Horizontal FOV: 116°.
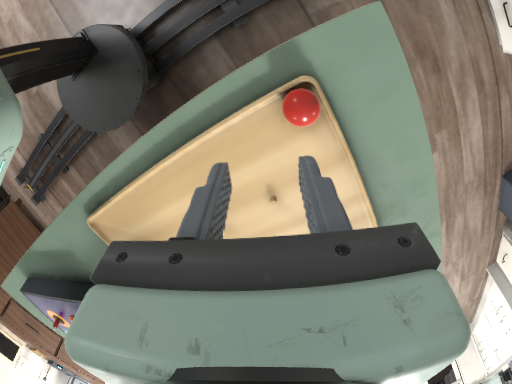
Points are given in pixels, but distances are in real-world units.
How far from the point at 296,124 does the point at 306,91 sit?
1.21 inches

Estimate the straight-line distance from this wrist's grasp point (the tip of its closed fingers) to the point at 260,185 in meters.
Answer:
0.116

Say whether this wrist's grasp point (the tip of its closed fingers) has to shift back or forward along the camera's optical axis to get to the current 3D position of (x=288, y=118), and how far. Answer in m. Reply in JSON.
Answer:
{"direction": "forward", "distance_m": 0.049}

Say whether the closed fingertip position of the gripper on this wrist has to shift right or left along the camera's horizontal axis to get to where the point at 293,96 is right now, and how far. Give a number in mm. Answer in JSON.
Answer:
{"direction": "right", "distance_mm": 26}

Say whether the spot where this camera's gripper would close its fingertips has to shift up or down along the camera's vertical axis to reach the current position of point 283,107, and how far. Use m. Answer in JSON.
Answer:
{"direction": "up", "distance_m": 0.061}

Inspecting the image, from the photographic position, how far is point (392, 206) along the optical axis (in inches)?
11.64

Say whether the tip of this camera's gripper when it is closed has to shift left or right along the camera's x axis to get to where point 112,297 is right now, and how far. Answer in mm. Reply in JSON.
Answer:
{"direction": "left", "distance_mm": 46}

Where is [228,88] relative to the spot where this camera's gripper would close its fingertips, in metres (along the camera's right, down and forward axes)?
(-0.032, -0.087, 0.064)

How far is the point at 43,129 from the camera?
3.464ft

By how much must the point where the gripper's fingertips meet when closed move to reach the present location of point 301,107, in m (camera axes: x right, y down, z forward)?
(0.032, -0.058, 0.036)

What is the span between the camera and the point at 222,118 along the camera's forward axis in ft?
0.802

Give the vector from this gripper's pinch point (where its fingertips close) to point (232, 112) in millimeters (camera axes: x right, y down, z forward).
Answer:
(-29, -66, 78)

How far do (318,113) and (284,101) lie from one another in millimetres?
31

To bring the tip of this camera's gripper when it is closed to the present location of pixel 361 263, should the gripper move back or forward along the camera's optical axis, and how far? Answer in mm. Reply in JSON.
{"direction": "back", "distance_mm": 99}

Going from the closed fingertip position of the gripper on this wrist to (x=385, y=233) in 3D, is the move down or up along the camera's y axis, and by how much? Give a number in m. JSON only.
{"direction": "down", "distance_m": 0.026}

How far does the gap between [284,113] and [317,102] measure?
0.101 feet

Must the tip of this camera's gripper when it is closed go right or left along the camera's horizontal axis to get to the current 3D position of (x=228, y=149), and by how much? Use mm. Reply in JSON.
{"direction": "left", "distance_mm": 34}

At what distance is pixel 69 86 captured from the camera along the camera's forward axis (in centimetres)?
72.3

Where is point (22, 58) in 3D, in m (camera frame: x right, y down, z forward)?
(-0.587, -0.336, 0.373)

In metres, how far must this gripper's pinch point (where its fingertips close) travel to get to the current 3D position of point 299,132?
0.101
